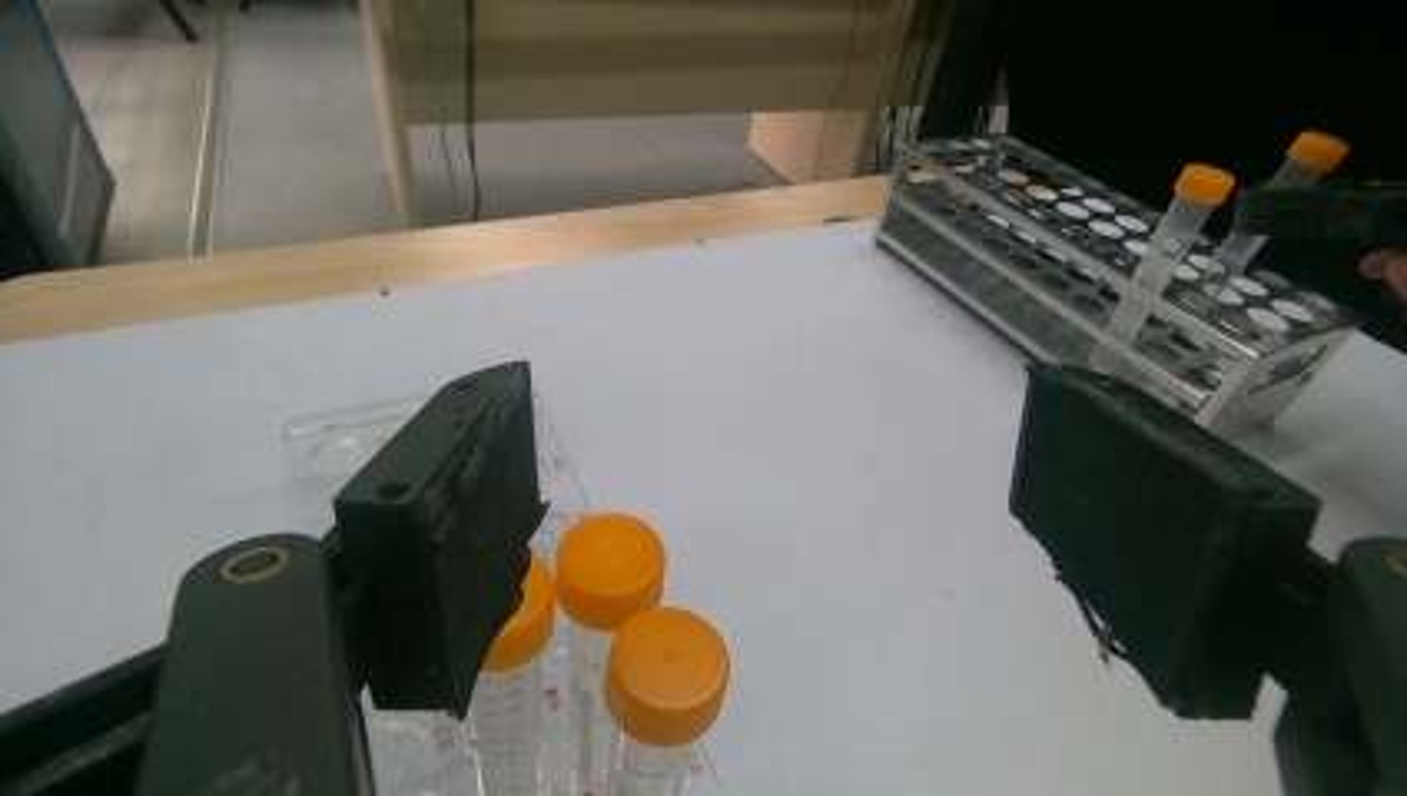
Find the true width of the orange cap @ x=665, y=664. 0.021 metres
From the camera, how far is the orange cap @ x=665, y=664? 0.121 metres
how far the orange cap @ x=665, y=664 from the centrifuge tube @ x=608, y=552 0.024 metres
